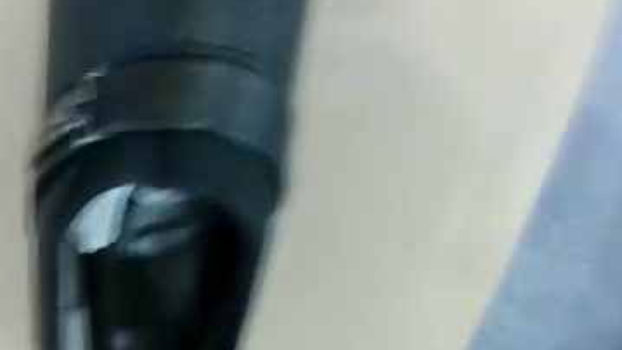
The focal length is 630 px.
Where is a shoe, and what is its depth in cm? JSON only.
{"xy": [175, 130], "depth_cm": 15.9}
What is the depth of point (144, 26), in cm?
17.2
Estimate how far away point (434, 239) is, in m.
0.297
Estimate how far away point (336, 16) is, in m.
0.250
